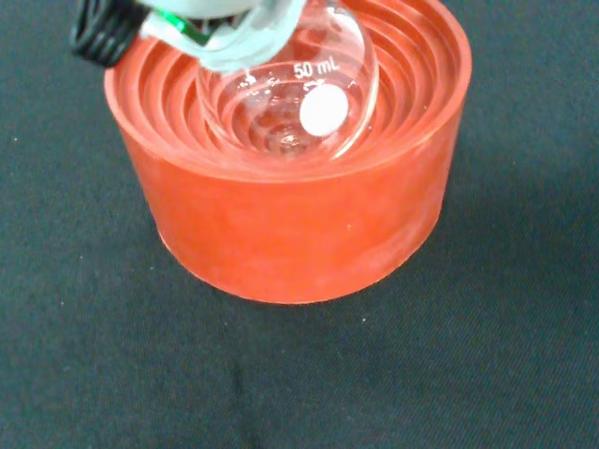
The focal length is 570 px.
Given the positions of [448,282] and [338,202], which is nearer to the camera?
[338,202]

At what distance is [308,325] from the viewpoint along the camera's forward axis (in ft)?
0.510

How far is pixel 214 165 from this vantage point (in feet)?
0.450

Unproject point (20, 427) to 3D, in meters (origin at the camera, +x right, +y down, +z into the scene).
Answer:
(-0.069, 0.050, 0.142)

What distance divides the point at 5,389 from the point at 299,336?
76 mm

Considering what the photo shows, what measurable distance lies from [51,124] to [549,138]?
175 mm

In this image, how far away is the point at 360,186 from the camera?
4.99 inches

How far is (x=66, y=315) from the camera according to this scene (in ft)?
0.525

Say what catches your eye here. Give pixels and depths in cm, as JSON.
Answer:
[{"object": "red ribbed stand", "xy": [298, 210], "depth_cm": 12.8}, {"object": "round-bottom flask", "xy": [292, 103], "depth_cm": 14.2}]

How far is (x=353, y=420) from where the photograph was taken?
0.140 m

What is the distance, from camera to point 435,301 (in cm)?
15.9

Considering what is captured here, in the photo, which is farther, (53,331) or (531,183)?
(531,183)

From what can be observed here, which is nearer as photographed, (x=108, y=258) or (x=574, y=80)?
(x=108, y=258)

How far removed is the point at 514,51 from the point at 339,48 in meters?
0.113

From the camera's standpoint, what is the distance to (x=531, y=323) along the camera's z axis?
0.154 m

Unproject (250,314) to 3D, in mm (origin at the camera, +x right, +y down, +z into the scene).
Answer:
(-14, 25, 158)

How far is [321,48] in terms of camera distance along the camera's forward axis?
0.141 m

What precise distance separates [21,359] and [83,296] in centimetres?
2.2
